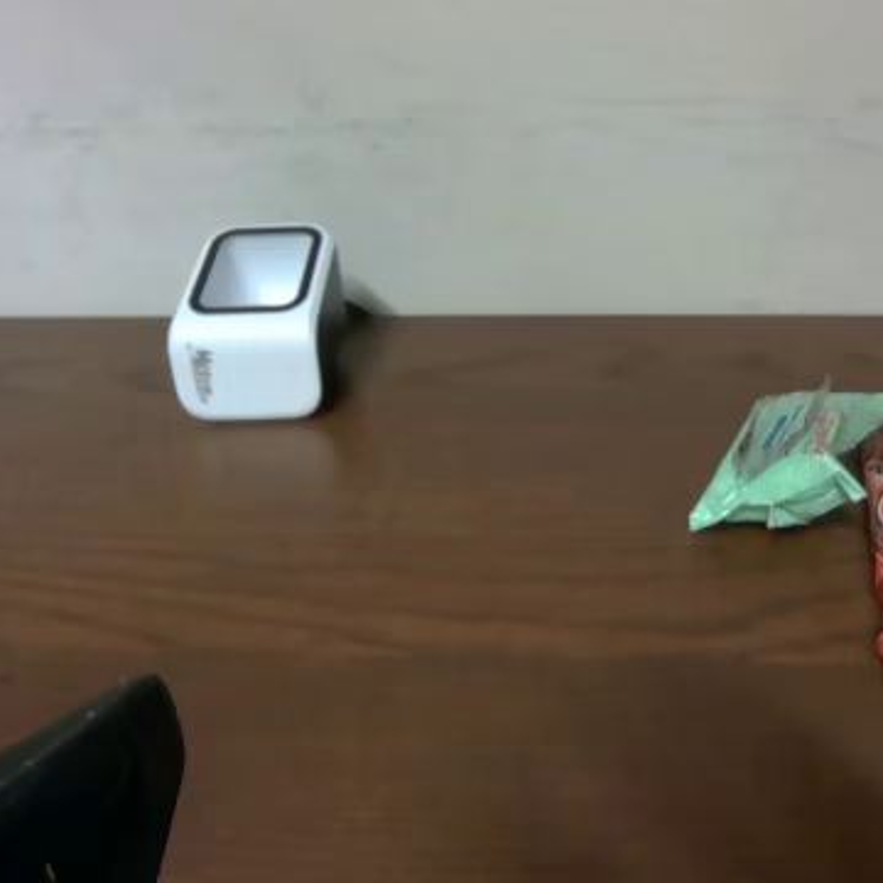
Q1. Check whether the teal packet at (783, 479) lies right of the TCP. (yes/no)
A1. yes

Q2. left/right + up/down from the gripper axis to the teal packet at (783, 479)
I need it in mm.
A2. 101 right and 99 down

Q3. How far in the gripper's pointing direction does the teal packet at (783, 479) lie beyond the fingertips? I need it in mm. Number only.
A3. 256

